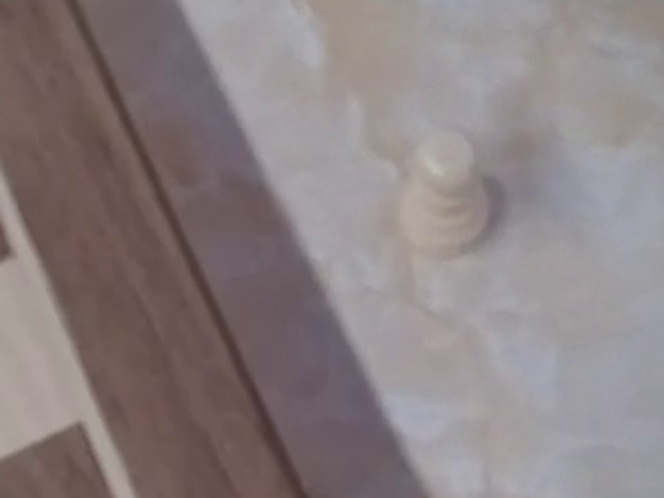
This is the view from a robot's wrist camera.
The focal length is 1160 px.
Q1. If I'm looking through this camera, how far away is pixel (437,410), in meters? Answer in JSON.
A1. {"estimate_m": 0.20}

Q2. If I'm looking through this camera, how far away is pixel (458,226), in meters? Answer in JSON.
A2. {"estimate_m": 0.21}

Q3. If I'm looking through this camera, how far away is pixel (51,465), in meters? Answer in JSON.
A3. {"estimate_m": 0.17}

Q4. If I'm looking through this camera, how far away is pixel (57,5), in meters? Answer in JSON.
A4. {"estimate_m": 0.21}

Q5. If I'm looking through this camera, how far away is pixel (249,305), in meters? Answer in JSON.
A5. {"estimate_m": 0.21}

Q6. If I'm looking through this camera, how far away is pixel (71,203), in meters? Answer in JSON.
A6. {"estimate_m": 0.19}

